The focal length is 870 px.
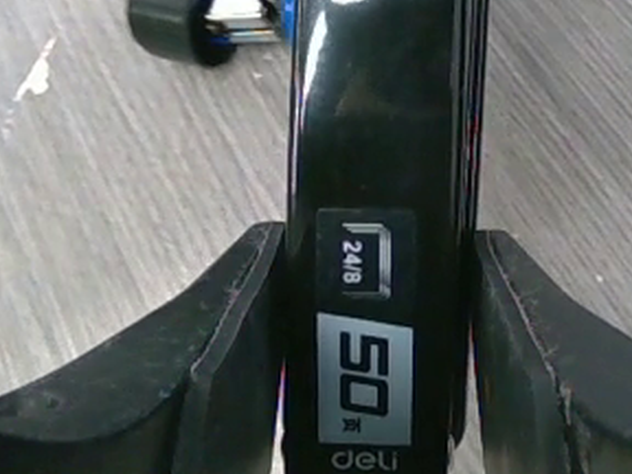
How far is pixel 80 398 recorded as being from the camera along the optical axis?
0.261 ft

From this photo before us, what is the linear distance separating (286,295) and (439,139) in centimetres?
3.2

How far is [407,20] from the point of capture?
117mm

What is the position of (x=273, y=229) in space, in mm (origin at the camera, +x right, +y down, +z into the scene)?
(-7, -1, 144)

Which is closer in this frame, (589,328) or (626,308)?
(589,328)

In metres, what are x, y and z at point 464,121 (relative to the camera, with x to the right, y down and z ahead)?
(0.021, -0.016, 0.121)

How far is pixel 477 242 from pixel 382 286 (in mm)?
20

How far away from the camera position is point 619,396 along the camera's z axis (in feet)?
0.249

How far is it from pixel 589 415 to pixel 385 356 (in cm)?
5.5

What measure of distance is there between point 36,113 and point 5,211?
0.107 ft

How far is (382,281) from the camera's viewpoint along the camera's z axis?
0.122 m

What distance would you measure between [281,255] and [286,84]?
12.7 centimetres

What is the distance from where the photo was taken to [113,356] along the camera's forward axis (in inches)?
3.69

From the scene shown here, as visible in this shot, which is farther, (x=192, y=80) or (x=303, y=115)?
(x=192, y=80)

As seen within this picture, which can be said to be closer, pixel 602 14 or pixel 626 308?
pixel 626 308

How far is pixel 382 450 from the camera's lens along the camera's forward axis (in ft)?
0.411

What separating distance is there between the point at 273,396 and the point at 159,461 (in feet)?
0.189

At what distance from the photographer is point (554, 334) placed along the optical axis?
9.4cm

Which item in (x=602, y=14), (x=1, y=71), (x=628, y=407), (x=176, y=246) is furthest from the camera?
(x=1, y=71)

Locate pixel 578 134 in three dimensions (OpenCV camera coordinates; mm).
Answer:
(69, -27, 221)

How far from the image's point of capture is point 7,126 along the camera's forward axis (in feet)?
0.917

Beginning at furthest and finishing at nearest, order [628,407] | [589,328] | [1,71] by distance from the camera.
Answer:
[1,71]
[589,328]
[628,407]

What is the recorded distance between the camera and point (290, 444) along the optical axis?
127 mm
